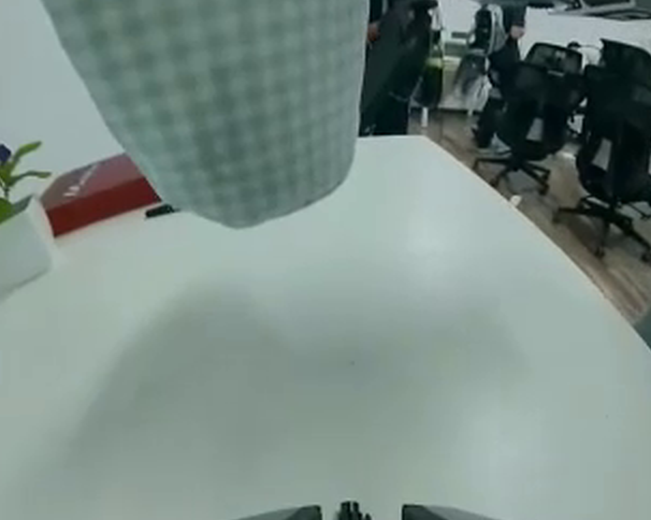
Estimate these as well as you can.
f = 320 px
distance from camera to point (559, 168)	232.4 cm
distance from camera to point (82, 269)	28.4 cm
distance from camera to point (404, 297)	20.8 cm
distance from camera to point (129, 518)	10.7 cm
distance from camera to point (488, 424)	13.0 cm
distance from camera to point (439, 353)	16.8 cm
